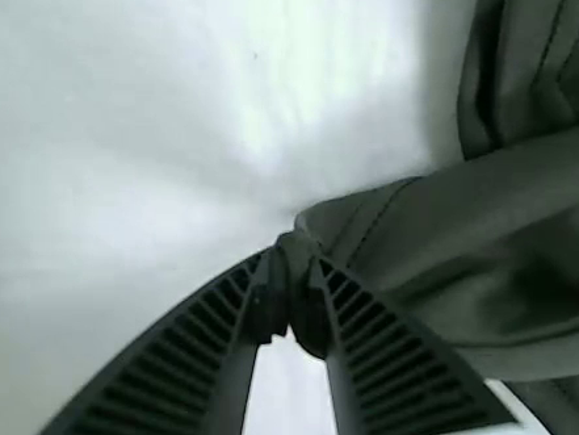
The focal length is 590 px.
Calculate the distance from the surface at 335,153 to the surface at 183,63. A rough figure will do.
around 4 cm
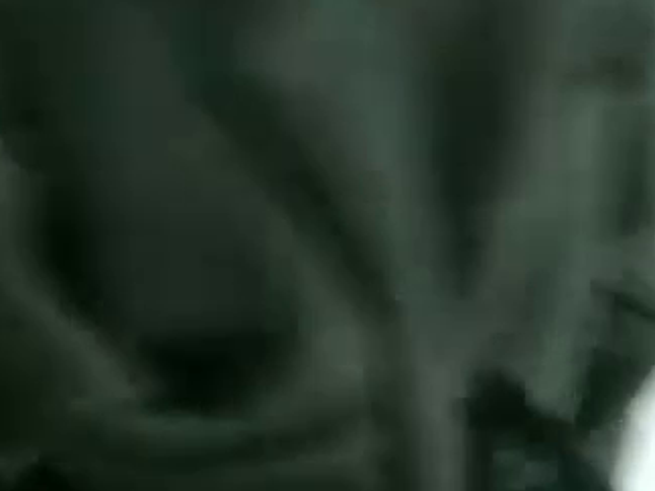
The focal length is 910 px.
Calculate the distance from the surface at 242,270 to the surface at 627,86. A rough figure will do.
around 8 cm
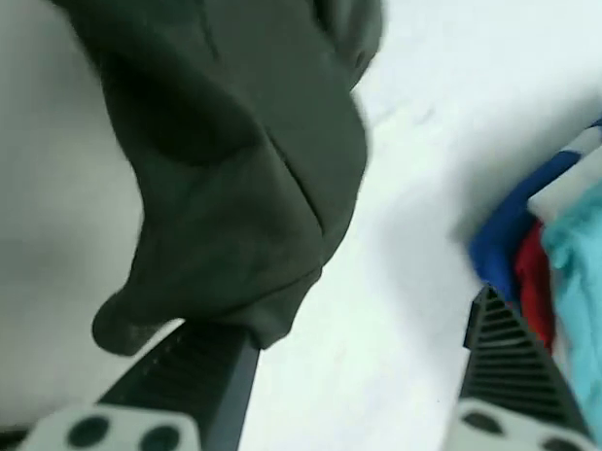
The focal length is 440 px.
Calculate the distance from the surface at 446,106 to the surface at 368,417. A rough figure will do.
around 18 cm
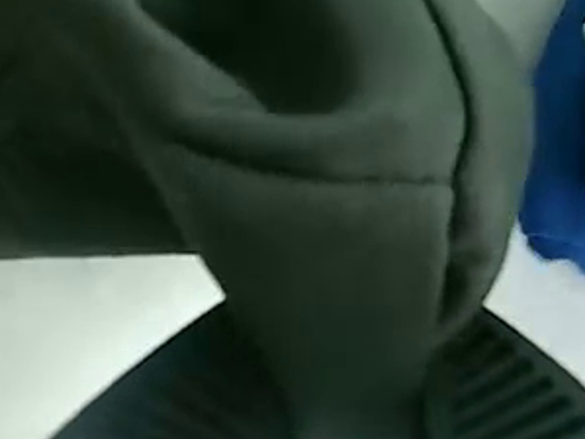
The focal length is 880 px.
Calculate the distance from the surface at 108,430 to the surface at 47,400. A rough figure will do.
around 11 cm
